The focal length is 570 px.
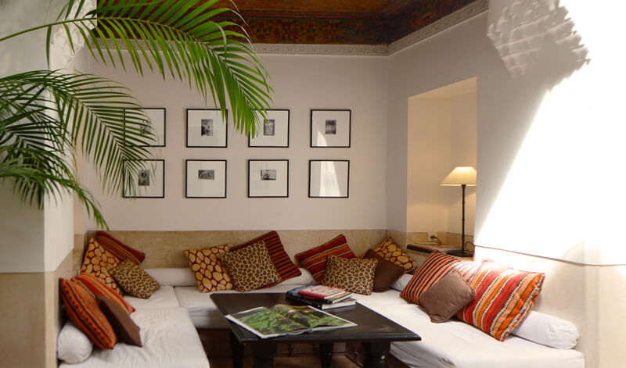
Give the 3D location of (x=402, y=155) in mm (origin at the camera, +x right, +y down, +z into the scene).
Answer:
(885, -286, 5648)

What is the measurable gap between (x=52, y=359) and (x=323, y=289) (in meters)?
1.95

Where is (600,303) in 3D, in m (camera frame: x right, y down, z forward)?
(1.67, 0.70, 3.33)

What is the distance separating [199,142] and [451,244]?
2.66m

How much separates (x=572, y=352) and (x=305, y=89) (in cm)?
355

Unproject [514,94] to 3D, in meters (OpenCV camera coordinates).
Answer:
(1.41, -0.62, 3.99)

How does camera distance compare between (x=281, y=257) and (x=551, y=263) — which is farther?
(x=281, y=257)

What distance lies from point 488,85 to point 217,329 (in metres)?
2.90

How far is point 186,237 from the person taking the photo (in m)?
5.62

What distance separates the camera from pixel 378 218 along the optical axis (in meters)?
5.98

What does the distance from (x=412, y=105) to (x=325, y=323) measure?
9.22ft

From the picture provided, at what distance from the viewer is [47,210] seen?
2.94 metres

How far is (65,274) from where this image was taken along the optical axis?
142 inches

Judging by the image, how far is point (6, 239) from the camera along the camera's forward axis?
2848 millimetres

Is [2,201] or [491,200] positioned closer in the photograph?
[2,201]

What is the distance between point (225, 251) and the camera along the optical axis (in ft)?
18.1

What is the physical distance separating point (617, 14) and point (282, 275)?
3.52 meters

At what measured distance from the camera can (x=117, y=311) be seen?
11.2 feet

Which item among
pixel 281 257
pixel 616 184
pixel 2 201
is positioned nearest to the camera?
pixel 2 201

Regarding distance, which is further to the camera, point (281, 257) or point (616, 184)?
point (281, 257)

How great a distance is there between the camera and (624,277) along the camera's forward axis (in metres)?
3.35

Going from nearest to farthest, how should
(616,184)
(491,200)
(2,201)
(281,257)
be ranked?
(2,201) → (616,184) → (491,200) → (281,257)

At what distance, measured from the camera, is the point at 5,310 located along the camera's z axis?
2.87 metres
